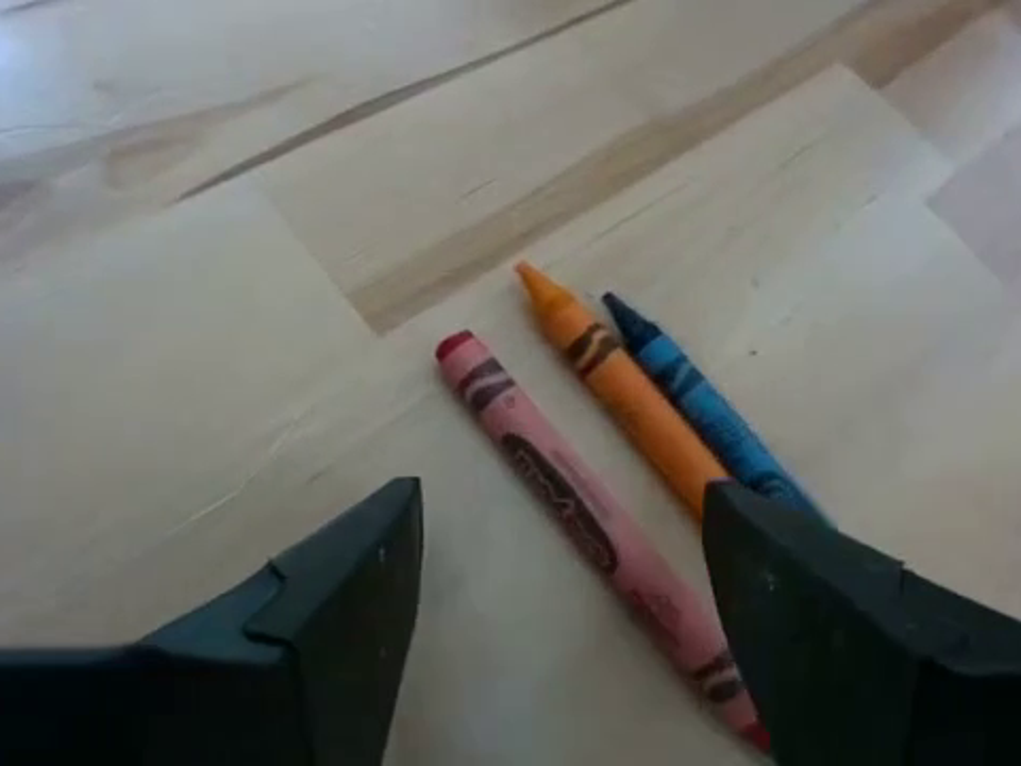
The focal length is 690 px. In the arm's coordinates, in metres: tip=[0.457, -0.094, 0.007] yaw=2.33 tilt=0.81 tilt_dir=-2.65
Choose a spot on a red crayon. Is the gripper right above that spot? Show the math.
Red crayon: pixel (594, 520)
Spot straight below the gripper: (550, 521)
Error right in the image ≈ 0.007 m
Error up in the image ≈ 0.000 m
Image right, in the arm's axes = (cos(yaw), sin(yaw)) = (cos(2.33), sin(2.33)) = (-0.688, 0.725)
Image up, in the arm's axes = (-sin(yaw), cos(yaw)) = (-0.725, -0.688)
Move = error right * image right + error up * image up = 0.007 * (-0.688, 0.725) + 0.000 * (-0.725, -0.688) = (-0.005, 0.005) m
New position = tip + move = (0.457, -0.094) + (-0.005, 0.005) = (0.452, -0.089) m
Length of the move = sqrt((-0.005)^2 + 0.005^2) = 0.007 m
Lined up (within 0.02 m)? 0.007 < 0.02, so yes
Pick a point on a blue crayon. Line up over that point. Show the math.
Blue crayon: pixel (703, 405)
Spot straight below the gripper: (550, 521)
Error right in the image ≈ 0.028 m
Error up in the image ≈ 0.021 m
Image right, in the arm's axes = (cos(yaw), sin(yaw)) = (cos(2.33), sin(2.33)) = (-0.688, 0.725)
Image up, in the arm's axes = (-sin(yaw), cos(yaw)) = (-0.725, -0.688)
Move = error right * image right + error up * image up = 0.028 * (-0.688, 0.725) + 0.021 * (-0.725, -0.688) = (-0.034, 0.006) m
New position = tip + move = (0.457, -0.094) + (-0.034, 0.006) = (0.423, -0.088) m
Length of the move = sqrt((-0.034)^2 + 0.006^2) = 0.035 m
Lined up before the move (within 0.02 m)? 0.035 >= 0.02, so no
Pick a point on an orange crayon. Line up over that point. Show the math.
Orange crayon: pixel (664, 439)
Spot straight below the gripper: (550, 521)
Error right in the image ≈ 0.021 m
Error up in the image ≈ 0.015 m
Image right, in the arm's axes = (cos(yaw), sin(yaw)) = (cos(2.33), sin(2.33)) = (-0.688, 0.725)
Image up, in the arm's axes = (-sin(yaw), cos(yaw)) = (-0.725, -0.688)
Move = error right * image right + error up * image up = 0.021 * (-0.688, 0.725) + 0.015 * (-0.725, -0.688) = (-0.025, 0.005) m
New position = tip + move = (0.457, -0.094) + (-0.025, 0.005) = (0.432, -0.089) m
Length of the move = sqrt((-0.025)^2 + 0.005^2) = 0.025 m
Lined up before the move (within 0.02 m)? 0.025 >= 0.02, so no
